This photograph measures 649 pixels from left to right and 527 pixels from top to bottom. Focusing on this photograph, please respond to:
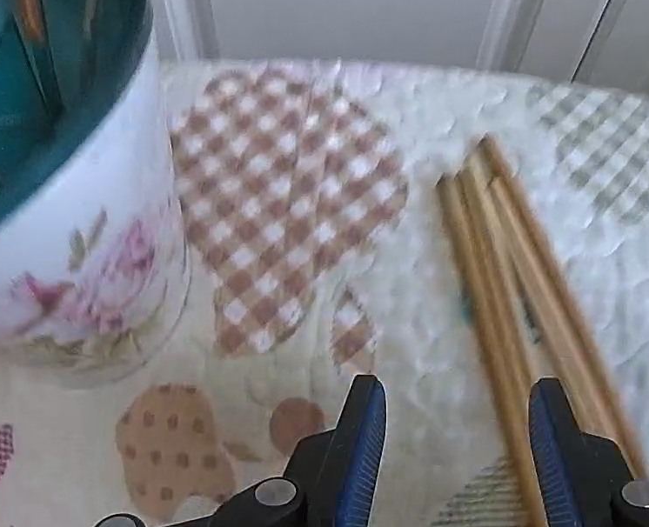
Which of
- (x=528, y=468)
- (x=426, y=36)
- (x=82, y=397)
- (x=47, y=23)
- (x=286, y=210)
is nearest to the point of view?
(x=47, y=23)

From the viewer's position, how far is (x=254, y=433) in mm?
184

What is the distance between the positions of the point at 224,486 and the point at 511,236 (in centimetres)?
15.0

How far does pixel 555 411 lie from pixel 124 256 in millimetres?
116

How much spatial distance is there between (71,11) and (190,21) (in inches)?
12.88

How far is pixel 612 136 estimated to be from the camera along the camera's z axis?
0.799 feet

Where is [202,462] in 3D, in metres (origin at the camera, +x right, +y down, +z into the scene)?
(-0.046, 0.069, 0.180)

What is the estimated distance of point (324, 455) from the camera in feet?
0.31

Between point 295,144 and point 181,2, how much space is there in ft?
0.90

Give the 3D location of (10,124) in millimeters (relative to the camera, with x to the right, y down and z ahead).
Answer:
(-112, -46, 160)

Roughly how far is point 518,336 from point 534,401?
90 mm

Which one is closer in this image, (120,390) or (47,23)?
(47,23)

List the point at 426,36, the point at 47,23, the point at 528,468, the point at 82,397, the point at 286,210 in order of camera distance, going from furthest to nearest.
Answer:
the point at 426,36, the point at 286,210, the point at 82,397, the point at 528,468, the point at 47,23

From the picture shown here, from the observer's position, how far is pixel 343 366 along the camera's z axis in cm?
19.5

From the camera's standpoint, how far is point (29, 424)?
7.39 inches

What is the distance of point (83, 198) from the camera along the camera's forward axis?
11.4 centimetres

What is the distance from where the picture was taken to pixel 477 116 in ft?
0.82

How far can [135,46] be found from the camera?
114 millimetres

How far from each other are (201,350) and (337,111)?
12.8 cm

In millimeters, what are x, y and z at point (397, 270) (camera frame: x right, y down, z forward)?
(29, 3, 213)

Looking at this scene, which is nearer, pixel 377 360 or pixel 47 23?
pixel 47 23

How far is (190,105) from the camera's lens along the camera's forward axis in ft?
0.85

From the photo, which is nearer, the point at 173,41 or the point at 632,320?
the point at 632,320
